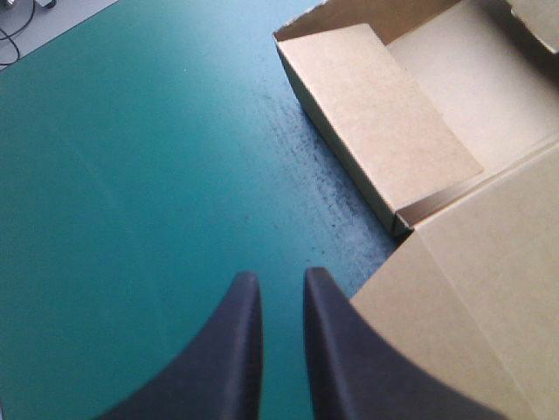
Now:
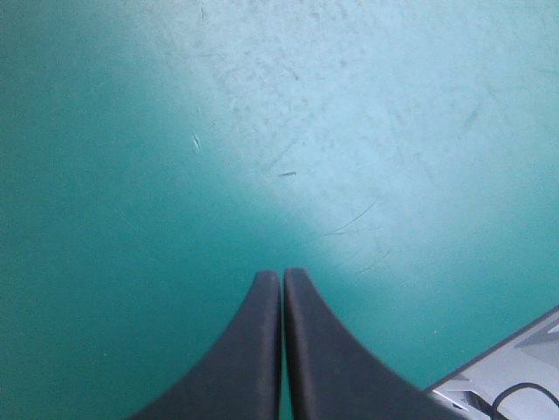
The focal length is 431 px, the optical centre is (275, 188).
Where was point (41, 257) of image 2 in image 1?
out of view
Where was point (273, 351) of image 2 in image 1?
on the gripper
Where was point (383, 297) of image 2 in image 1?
out of view
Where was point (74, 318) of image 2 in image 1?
out of view
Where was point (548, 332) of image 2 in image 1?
out of view
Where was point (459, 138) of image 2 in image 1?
out of view
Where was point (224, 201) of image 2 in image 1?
out of view
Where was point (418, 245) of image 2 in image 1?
out of view
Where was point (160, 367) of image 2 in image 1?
out of view
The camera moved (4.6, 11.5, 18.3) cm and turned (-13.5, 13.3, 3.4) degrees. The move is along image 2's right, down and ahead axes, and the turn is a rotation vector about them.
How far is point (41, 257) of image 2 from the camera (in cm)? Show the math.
Match in image 1: out of view, so can't triangulate
Depth ≈ 22.6 cm
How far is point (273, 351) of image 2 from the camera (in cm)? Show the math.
Match in image 1: it moves with the camera, so can't triangulate
Depth ≈ 8.1 cm
